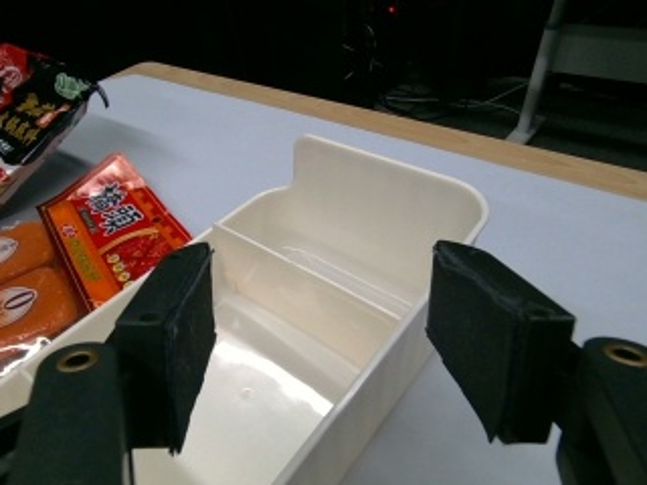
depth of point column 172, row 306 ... 72 mm
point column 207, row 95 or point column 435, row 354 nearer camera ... point column 435, row 354
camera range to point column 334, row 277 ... 290 mm
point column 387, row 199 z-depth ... 248 mm
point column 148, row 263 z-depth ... 301 mm
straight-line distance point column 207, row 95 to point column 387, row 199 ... 375 mm
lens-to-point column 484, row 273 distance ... 85 mm
